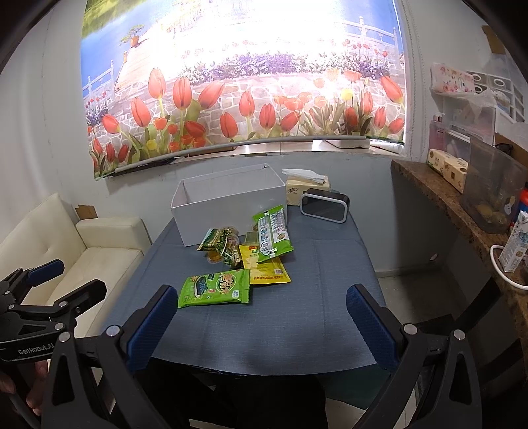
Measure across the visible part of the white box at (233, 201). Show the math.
Actual size ≈ 28.1 cm
Edge pixels: (172, 215), (285, 191)
Apparent size = sqrt((285 - 172)^2 + (215 - 191)^2) = 116 px
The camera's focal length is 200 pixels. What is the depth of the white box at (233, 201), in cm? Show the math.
Depth = focal length * actual size / apparent size = 200 * 28.1 / 116 = 48.4 cm
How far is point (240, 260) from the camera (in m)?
0.428
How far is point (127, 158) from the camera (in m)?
0.721
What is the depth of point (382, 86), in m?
0.544
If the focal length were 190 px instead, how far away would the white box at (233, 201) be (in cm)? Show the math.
Depth = focal length * actual size / apparent size = 190 * 28.1 / 116 = 46.0 cm
